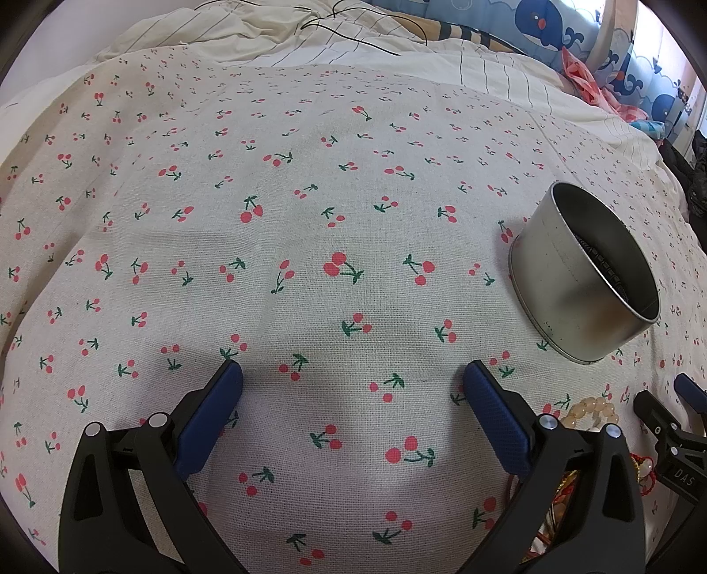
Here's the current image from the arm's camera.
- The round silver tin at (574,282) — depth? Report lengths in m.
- about 0.090 m
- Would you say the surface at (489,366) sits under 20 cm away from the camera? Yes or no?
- yes
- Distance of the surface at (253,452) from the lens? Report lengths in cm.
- about 8.5 cm
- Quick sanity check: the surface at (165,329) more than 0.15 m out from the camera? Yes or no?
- no
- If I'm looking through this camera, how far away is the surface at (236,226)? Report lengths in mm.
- about 135 mm
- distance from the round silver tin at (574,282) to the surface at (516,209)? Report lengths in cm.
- about 9.4 cm
